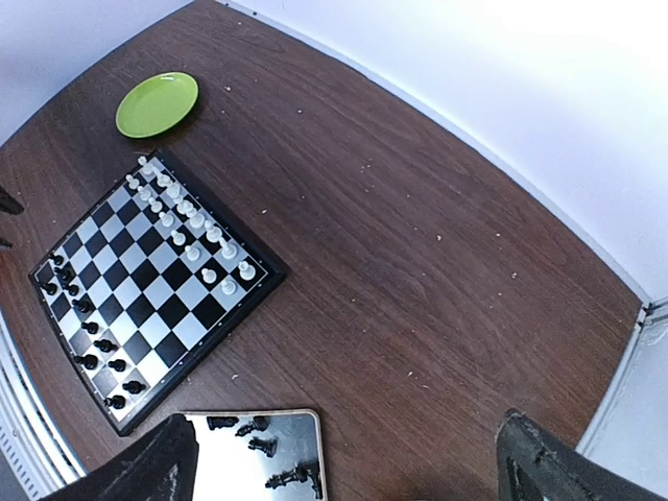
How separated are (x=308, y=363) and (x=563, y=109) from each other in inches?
17.40

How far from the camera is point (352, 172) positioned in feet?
1.548

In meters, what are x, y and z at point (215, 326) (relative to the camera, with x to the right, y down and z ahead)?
(-0.138, 0.087, 0.372)

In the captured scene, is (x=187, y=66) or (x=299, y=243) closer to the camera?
(x=299, y=243)

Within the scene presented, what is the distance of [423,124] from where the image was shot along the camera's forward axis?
51.2 cm

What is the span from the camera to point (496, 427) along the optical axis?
35.0 centimetres

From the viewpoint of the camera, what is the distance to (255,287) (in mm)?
391

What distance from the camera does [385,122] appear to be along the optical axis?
0.509 metres

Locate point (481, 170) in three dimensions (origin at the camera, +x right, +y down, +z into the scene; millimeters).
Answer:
(208, -113, 483)

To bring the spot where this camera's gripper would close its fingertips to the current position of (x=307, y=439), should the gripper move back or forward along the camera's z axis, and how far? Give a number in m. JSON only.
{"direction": "forward", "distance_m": 0.251}

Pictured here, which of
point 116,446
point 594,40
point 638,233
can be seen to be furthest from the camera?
point 638,233

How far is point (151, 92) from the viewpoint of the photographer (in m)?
0.521

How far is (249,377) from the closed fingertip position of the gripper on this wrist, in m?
0.307

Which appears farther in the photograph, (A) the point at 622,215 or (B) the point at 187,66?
(B) the point at 187,66

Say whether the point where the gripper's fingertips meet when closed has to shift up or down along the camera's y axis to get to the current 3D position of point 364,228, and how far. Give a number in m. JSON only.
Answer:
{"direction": "up", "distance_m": 0.079}

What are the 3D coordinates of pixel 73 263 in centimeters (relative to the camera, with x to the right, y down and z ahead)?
(-36.3, 2.2, 39.0)

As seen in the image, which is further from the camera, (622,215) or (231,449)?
(622,215)

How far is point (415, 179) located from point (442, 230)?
0.267 ft

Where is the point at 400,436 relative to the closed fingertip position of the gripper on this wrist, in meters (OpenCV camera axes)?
(0.065, 0.153, 0.256)

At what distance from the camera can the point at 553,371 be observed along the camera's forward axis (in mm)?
376

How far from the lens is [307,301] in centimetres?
40.3

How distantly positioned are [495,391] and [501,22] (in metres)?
0.447

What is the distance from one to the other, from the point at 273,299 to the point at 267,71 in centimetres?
39.3

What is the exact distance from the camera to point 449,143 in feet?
1.640

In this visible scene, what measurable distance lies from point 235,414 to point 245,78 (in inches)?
20.05

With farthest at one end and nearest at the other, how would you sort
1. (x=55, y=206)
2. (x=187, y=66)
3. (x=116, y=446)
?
1. (x=187, y=66)
2. (x=55, y=206)
3. (x=116, y=446)

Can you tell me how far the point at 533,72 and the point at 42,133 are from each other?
0.842 m
